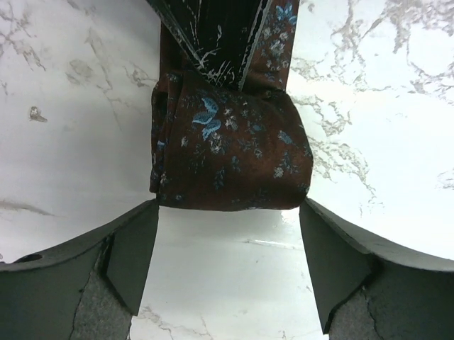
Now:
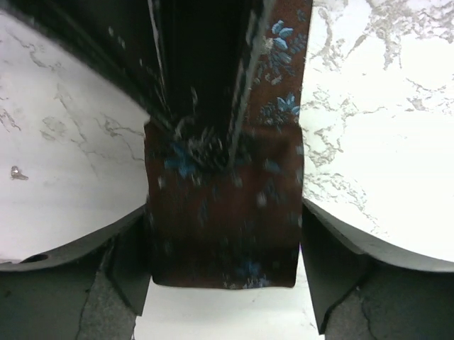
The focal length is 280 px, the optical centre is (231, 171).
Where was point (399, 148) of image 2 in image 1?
[400, 126]
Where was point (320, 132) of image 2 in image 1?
[334, 103]
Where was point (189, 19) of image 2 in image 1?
moved
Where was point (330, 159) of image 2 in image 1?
[339, 130]
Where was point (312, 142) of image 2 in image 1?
[325, 112]
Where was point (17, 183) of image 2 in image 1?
[34, 125]
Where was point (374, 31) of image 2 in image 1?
[388, 16]
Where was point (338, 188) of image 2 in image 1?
[344, 157]
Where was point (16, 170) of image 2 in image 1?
[36, 111]
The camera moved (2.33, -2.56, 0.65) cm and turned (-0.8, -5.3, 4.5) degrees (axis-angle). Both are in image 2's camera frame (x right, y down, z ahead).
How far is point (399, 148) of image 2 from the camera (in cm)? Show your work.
In image 1: (400, 126)
Lens distortion: small
Corrected for the turn = (400, 126) rotated by (0.8, 5.3, -4.5) degrees = (433, 104)
Disparity in y = 104 − 148 = -44 px
Pixels from centre = 104 − 171 = -67 px
Depth = (focal length × move down − pixels from centre × move ahead) ÷ disparity = (280 × (-2.56) − (-67) × 0.65) ÷ (-44) = (-716.8 − (-43.55)) ÷ (-44) = -673.25 ÷ (-44) = 15.3 cm
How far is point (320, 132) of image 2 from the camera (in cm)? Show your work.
In image 1: (334, 103)
Lens distortion: small
Corrected for the turn = (334, 103) rotated by (0.8, 5.3, -4.5) degrees = (359, 87)
Disparity in y = 87 − 132 = -45 px
Pixels from centre = 87 − 171 = -84 px
Depth = (focal length × move down − pixels from centre × move ahead) ÷ disparity = (280 × (-2.56) − (-84) × 0.65) ÷ (-45) = (-716.8 − (-54.6)) ÷ (-45) = -662.2 ÷ (-45) = 14.7 cm
